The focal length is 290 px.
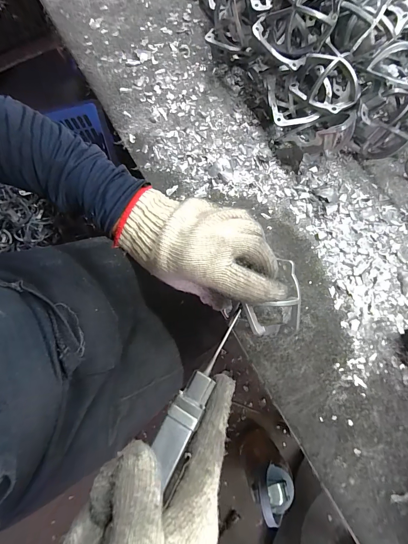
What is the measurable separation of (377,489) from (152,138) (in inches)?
18.52

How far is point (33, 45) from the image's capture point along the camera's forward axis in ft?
4.00

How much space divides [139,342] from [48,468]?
0.544 ft

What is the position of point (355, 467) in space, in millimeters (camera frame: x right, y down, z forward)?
(148, 185, 317)

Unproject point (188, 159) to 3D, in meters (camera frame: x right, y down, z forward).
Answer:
(-0.021, -0.160, 0.387)

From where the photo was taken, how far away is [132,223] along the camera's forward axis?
298 mm

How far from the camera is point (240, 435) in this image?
1036mm

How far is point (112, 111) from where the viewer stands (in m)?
0.40

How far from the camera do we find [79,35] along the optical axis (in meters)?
0.43

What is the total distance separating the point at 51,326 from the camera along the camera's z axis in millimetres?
359

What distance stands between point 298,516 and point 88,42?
51.43 inches

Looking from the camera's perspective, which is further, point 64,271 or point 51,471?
point 64,271

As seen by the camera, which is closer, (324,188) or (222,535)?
(324,188)

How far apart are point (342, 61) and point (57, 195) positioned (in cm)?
36.9

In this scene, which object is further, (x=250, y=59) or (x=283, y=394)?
(x=250, y=59)

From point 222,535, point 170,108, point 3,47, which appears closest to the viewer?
point 170,108

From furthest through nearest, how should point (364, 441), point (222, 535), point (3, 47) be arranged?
point (3, 47), point (222, 535), point (364, 441)

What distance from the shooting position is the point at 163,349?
0.47 meters

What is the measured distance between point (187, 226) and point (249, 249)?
6.7 centimetres

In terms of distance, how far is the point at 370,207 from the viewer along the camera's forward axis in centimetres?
37.1

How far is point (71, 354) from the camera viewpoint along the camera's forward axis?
0.35 meters

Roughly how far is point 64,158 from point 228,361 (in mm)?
917

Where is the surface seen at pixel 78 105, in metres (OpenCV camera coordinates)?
(-0.370, -0.499, 0.799)
